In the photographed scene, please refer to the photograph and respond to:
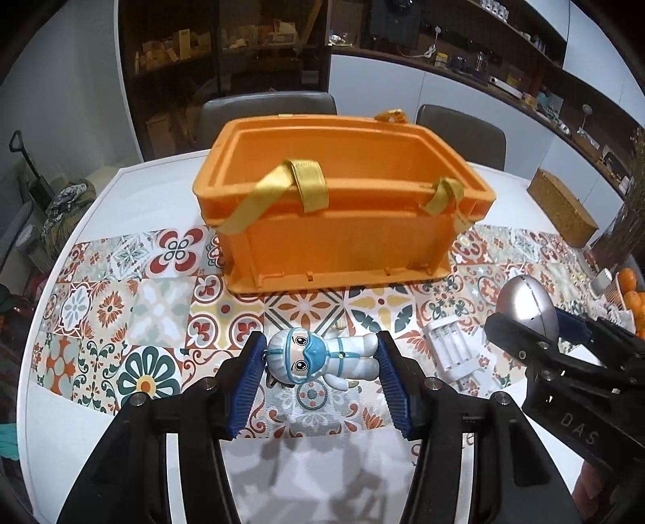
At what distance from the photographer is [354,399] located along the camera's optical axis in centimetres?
22.2

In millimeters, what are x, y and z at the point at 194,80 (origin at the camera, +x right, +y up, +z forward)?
(-814, 1265, 1085)

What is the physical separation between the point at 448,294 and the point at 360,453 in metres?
0.229

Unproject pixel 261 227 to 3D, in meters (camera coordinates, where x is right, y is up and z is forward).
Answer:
(-0.050, 0.041, 0.209)

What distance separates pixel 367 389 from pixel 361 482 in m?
0.099

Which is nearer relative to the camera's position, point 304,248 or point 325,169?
point 304,248

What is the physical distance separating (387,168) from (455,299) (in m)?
0.224

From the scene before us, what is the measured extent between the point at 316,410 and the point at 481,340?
0.223m

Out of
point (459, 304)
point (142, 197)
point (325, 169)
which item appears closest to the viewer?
point (459, 304)

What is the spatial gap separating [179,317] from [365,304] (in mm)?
225

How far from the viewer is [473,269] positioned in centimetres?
33.6

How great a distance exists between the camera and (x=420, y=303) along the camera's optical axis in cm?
29.4

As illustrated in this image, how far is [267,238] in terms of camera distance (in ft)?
0.742

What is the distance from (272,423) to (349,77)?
102.2cm

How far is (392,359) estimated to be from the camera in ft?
0.301

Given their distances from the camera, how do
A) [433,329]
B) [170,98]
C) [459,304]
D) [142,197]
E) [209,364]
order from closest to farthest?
[209,364], [433,329], [459,304], [142,197], [170,98]

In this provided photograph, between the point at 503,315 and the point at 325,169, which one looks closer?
the point at 503,315

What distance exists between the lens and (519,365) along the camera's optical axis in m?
0.240

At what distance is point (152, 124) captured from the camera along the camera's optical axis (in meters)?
0.802

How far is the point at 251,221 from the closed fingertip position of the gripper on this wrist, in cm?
11.0

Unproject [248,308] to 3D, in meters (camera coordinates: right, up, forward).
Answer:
(-0.081, -0.040, 0.277)

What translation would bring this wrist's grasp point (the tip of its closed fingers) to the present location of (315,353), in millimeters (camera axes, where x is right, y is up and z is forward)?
(-2, 3, -33)

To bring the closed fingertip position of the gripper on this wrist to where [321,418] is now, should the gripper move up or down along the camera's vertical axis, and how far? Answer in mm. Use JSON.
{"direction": "down", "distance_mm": 103}

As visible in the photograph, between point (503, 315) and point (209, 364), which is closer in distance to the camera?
point (503, 315)

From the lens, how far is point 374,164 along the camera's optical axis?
35.0 cm

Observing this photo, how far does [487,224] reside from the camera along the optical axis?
0.414 meters

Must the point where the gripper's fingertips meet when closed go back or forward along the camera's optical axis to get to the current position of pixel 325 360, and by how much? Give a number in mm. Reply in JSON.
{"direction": "back", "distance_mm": 32}
